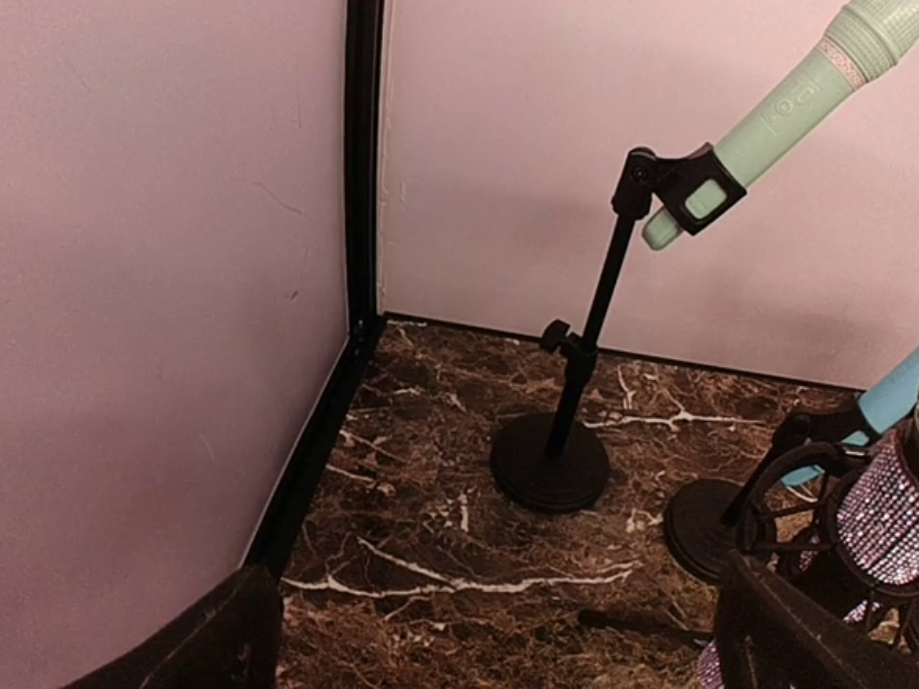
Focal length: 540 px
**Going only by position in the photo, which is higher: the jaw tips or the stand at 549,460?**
the stand at 549,460

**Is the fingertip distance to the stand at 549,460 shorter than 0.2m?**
no

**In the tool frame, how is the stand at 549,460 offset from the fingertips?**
right: 0.054m, down: 0.229m, forward: 0.321m

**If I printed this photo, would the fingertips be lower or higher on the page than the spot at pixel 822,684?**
higher

